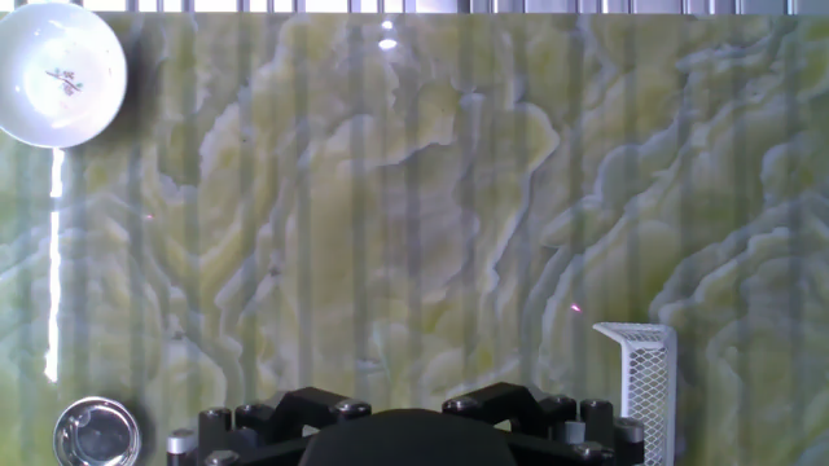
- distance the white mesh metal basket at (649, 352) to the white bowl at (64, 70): 44.1 cm
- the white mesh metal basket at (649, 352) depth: 36.6 cm
